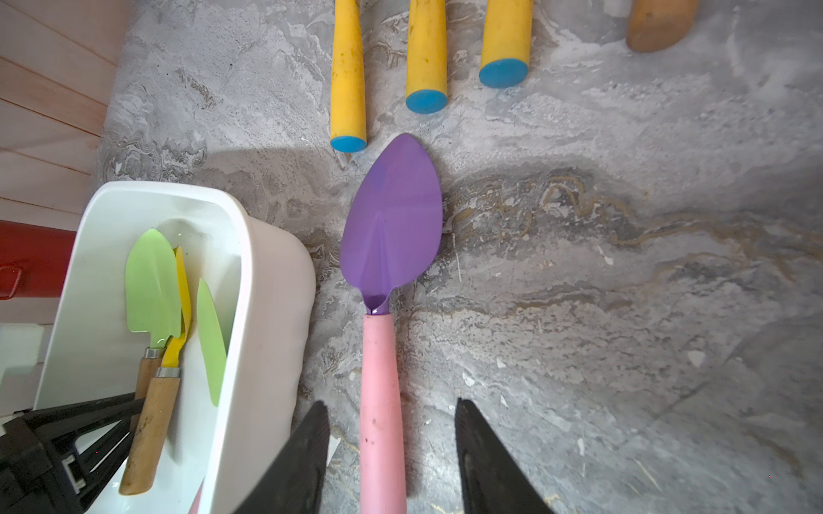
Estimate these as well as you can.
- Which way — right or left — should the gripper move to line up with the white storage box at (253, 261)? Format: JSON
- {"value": "left"}
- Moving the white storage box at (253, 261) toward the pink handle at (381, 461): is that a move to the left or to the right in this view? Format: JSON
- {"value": "right"}
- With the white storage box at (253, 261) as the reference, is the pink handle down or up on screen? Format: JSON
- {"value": "down"}
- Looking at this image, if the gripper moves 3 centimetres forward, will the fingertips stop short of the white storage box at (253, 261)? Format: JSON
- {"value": true}
